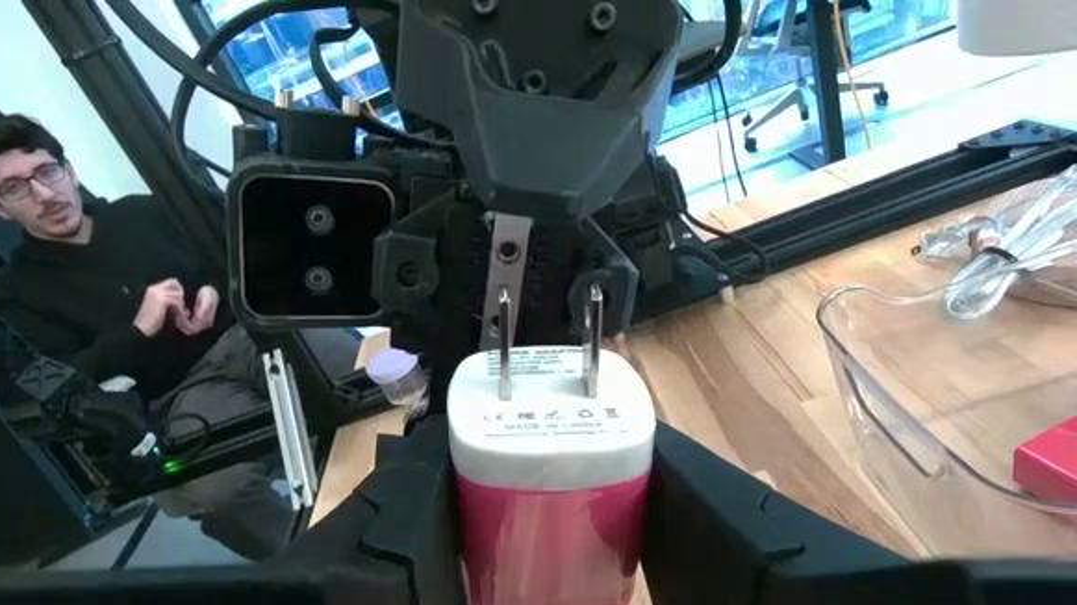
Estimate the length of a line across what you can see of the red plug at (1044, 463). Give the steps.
True size ≈ 3.3 cm
Edge pixels: (1044, 433), (1044, 500)
Apparent size = 500 − 433 = 67 px
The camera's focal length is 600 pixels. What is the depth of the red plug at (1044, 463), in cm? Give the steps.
Distance from the camera = focal length × true size ÷ apparent size = 600 × 3.3 ÷ 67 = 29.6 cm
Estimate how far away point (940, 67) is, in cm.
267.0
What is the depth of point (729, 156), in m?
2.84
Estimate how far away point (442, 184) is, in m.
0.18
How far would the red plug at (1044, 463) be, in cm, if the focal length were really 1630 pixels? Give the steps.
Distance from the camera = focal length × true size ÷ apparent size = 1630 × 3.3 ÷ 67 = 80.3 cm
